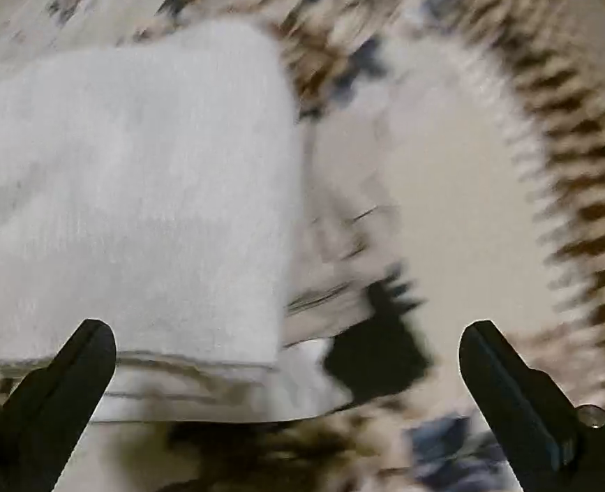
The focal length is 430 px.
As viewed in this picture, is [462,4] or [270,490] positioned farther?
[462,4]

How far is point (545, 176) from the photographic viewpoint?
14.82 inches

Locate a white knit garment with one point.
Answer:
(108,190)

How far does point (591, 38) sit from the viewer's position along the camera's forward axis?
37.14 inches

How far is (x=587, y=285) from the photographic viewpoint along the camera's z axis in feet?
1.102

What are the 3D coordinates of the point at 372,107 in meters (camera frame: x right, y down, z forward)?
(0.073, -0.140, 0.420)

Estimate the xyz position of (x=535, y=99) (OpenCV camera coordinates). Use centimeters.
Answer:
(26.3, -15.6, 41.0)

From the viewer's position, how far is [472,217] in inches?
14.61

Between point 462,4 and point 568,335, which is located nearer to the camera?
point 568,335

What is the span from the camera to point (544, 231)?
0.358 meters

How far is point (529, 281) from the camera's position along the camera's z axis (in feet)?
1.134

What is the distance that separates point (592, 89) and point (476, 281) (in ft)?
0.986

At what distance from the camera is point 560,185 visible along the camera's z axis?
0.371m

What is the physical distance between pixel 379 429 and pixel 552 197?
0.875ft

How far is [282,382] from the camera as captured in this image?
10.59 inches

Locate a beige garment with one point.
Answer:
(345, 232)

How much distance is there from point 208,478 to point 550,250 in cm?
35.5

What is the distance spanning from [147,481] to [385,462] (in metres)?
0.193
